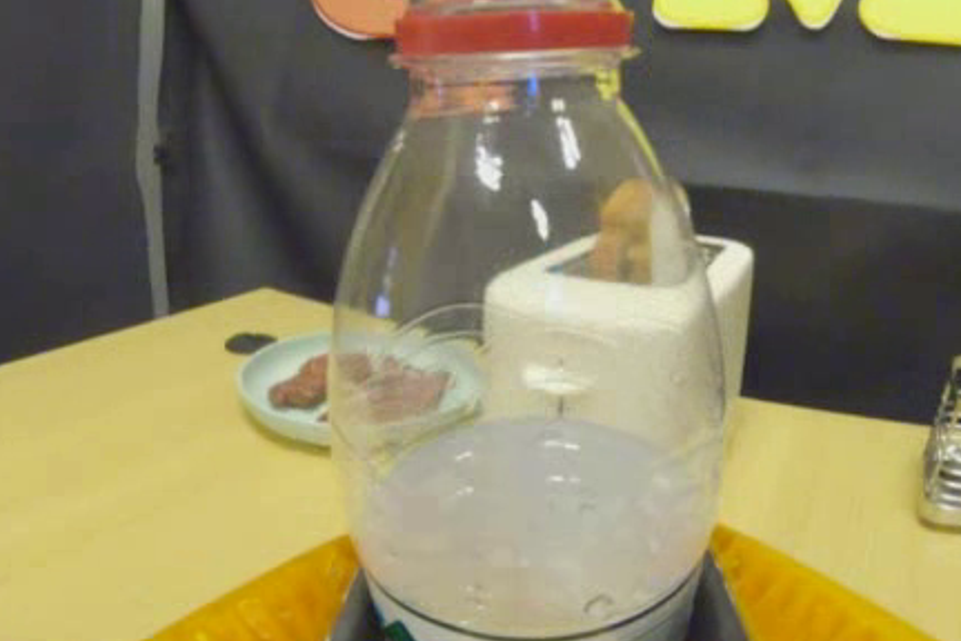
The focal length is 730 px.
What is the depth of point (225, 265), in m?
1.026
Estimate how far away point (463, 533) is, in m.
0.094
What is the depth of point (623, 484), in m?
0.095
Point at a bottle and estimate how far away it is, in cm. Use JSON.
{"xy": [523, 314], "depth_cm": 8.9}
